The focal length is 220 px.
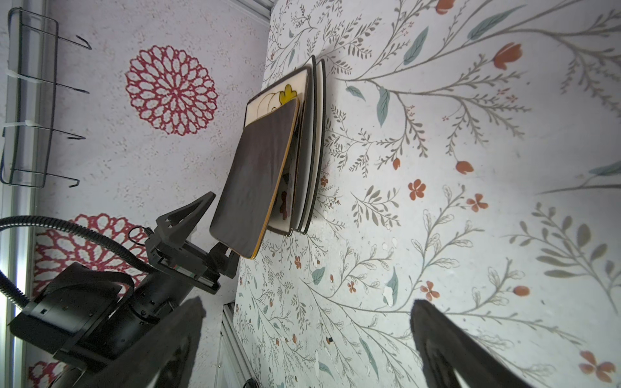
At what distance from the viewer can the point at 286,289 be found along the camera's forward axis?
35.6cm

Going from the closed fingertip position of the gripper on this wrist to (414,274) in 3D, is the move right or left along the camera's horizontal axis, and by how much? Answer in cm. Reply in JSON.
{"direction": "right", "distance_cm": 9.4}

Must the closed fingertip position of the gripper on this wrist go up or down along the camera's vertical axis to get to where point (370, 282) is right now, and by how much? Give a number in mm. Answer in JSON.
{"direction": "down", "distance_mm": 40}

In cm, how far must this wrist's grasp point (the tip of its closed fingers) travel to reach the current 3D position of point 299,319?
26.0

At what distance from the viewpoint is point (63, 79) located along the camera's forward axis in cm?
37.3

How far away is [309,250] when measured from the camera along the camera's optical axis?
0.314 m

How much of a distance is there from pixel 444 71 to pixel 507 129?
6.9 centimetres

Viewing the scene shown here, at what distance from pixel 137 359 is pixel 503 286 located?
196mm

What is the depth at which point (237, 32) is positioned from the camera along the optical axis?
1.737 feet

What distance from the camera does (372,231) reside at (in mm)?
228

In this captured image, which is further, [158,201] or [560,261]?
[158,201]

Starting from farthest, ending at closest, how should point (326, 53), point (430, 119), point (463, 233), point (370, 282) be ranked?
point (326, 53), point (370, 282), point (430, 119), point (463, 233)

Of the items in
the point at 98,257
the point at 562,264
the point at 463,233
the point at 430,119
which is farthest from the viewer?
the point at 98,257

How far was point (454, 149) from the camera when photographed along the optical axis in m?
0.172

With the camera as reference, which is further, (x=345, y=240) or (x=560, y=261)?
(x=345, y=240)

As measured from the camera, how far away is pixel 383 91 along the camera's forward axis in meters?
0.230

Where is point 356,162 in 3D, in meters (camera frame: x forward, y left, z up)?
(0.253, -0.056, 0.029)

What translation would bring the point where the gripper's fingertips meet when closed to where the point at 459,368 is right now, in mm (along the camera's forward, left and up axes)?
(-27, -48, -2)

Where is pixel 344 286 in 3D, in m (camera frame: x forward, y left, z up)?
(0.255, -0.042, -0.108)

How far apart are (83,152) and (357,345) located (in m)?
0.547

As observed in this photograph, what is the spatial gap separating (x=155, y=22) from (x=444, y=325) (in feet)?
2.046

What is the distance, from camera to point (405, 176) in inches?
8.03

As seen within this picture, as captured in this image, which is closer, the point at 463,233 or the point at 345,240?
the point at 463,233

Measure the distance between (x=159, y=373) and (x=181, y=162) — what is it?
1.638 ft

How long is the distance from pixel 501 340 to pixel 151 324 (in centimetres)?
34.6

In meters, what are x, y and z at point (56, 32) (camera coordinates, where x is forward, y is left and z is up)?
(0.333, 0.387, 0.225)

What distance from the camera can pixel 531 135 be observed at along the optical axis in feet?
0.451
